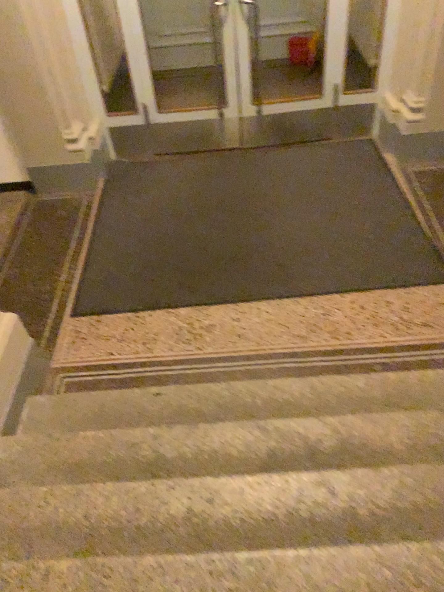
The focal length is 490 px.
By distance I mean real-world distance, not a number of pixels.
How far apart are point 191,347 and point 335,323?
887mm

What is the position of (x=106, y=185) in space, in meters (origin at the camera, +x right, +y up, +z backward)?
(-1.04, 0.95, -4.48)

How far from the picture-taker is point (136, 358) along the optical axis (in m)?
2.96

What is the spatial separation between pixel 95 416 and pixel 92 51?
3.04m

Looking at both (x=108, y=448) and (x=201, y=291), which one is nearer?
(x=108, y=448)

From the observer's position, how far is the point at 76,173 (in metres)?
4.28

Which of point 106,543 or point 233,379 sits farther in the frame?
point 233,379

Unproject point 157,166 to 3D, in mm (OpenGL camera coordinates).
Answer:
(-597, 1155, -4609)

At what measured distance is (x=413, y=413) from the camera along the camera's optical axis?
2281 millimetres

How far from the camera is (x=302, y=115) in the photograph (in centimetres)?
446

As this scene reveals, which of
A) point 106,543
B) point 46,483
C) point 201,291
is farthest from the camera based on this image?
point 201,291

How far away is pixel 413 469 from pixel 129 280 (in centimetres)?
223

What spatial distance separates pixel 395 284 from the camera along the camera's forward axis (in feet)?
10.4

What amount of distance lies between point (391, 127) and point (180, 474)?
11.6 ft

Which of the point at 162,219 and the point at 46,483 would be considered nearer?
the point at 46,483

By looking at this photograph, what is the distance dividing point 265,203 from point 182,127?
1244 mm

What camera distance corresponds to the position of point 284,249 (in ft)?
11.6

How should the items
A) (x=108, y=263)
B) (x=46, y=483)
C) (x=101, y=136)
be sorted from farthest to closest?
(x=101, y=136)
(x=108, y=263)
(x=46, y=483)

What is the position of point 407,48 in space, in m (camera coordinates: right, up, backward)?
(1.50, 1.94, -3.95)

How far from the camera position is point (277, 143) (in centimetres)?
463

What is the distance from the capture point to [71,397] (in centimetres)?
267

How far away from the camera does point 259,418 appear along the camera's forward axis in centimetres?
237

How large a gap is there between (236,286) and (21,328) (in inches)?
54.6
